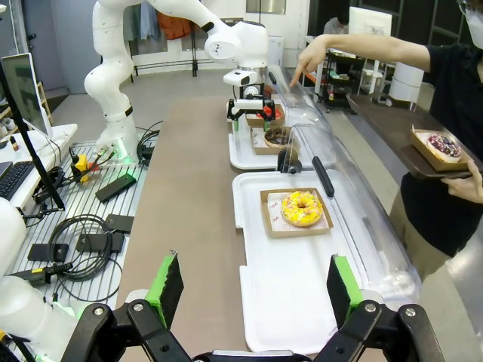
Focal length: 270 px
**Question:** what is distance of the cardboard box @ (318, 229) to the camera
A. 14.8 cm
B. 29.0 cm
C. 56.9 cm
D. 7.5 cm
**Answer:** C

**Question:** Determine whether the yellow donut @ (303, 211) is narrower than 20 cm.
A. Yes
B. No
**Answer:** A

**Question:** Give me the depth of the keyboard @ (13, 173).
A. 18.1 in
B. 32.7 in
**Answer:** B

